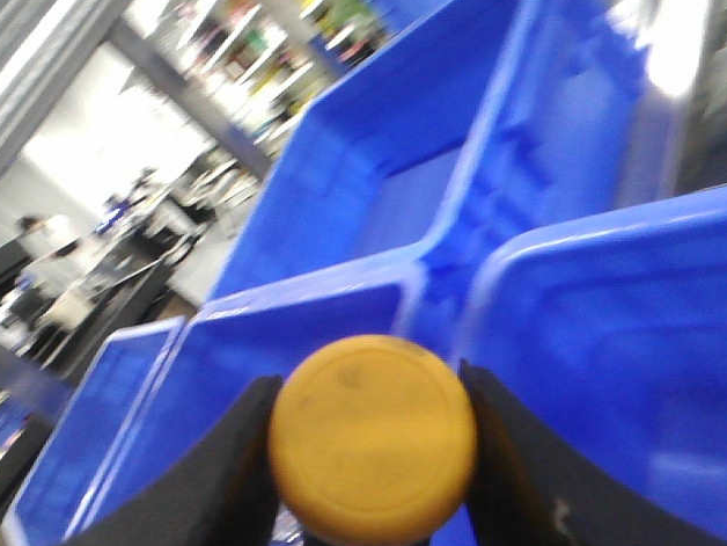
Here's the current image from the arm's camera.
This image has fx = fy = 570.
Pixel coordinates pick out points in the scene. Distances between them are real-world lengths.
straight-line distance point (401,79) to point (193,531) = 0.67 meters.
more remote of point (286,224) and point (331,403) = Point (286,224).
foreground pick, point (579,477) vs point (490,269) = Point (579,477).
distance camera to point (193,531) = 0.07 meters.
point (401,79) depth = 0.68 meters.
